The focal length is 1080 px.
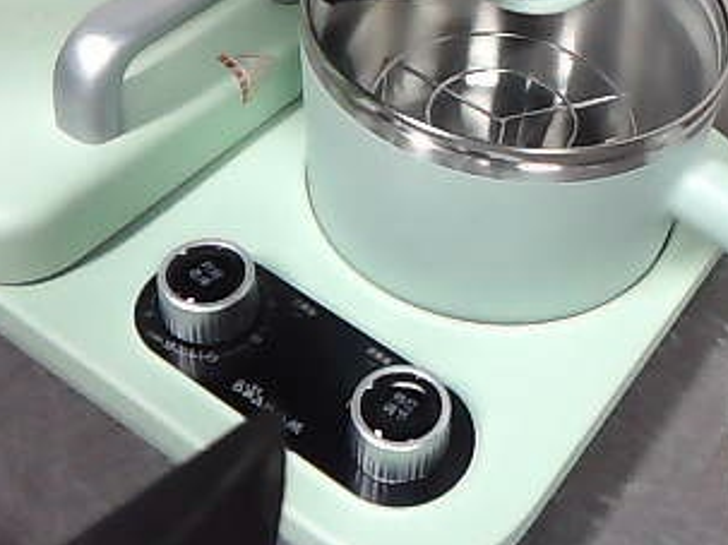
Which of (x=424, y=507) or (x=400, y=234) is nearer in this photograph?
(x=424, y=507)

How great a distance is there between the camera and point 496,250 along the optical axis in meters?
0.369

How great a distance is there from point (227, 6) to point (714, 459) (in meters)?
0.270

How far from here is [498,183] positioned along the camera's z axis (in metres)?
0.343

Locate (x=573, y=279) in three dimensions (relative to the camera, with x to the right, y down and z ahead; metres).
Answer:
(0.075, 0.003, 0.386)

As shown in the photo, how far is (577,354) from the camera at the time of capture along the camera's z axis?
15.58 inches

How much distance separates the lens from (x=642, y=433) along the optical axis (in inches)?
17.24

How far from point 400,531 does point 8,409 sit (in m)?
0.173

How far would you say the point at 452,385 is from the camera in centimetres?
38.7

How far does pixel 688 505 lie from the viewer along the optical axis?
0.419 meters

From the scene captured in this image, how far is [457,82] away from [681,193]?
0.376 feet

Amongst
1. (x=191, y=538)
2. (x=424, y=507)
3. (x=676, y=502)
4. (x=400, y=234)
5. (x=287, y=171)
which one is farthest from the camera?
(x=287, y=171)

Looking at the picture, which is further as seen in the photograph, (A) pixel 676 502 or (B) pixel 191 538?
(A) pixel 676 502

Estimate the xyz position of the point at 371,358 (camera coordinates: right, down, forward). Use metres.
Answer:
(0.003, 0.031, 0.391)

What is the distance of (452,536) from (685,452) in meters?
0.130

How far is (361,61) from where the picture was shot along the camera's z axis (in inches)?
16.43

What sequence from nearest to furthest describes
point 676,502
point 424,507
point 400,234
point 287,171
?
point 424,507 → point 400,234 → point 676,502 → point 287,171

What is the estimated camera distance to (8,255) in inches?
15.58

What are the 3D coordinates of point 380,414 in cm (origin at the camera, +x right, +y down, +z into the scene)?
(0.6, 4.6, 35.8)

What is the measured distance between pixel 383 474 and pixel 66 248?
14.1 cm

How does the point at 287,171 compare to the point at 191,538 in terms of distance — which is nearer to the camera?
the point at 191,538

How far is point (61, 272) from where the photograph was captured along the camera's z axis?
0.411 meters

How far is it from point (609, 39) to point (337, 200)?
127mm
